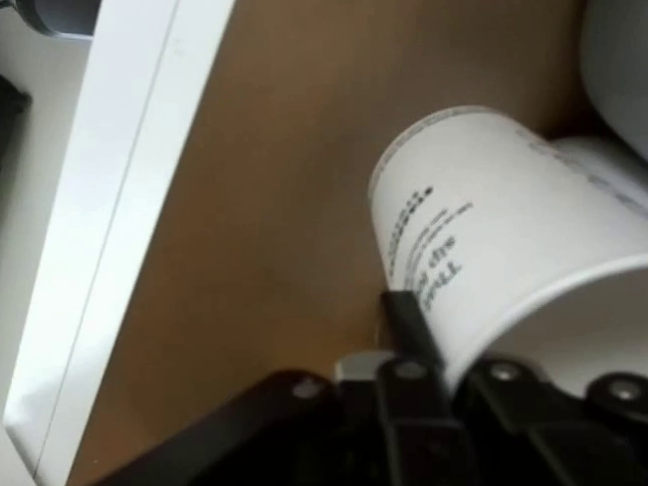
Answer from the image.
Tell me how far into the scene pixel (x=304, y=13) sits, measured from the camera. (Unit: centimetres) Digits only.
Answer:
18.7
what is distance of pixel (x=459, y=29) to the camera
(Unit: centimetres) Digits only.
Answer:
24.0
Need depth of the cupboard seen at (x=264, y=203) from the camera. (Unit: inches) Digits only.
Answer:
9.2
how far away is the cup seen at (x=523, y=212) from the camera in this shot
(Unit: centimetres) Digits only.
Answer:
16.0
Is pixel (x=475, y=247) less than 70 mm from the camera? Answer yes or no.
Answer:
no
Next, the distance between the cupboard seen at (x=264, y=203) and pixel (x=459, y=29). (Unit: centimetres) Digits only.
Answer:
8.4
